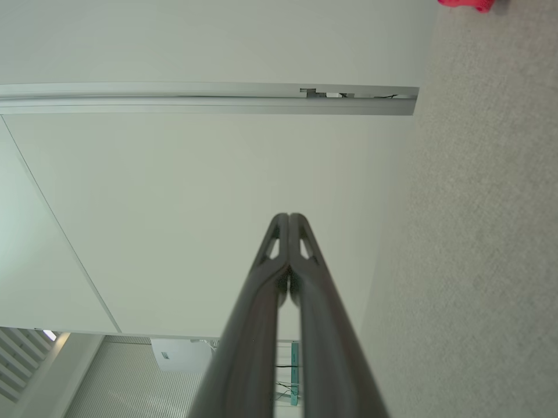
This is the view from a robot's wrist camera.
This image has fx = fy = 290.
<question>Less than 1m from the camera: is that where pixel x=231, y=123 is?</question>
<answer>Yes</answer>
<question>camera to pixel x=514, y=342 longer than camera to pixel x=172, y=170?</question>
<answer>No</answer>
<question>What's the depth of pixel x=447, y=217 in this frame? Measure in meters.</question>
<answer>About 0.242m.</answer>
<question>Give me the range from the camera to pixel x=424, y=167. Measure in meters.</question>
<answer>Around 0.296m.</answer>
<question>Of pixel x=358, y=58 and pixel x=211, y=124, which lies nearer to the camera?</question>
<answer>It looks like pixel x=358, y=58 is nearer.</answer>
